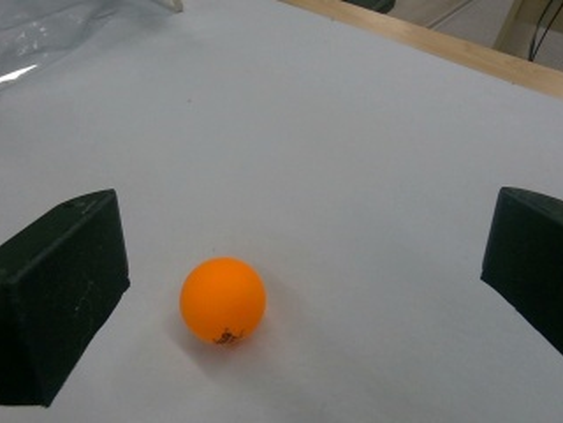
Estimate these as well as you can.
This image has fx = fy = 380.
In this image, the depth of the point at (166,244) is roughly 22.3 cm.
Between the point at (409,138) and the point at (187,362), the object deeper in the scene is the point at (409,138).
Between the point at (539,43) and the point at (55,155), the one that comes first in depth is the point at (55,155).
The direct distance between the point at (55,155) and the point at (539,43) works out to 145.7 cm.
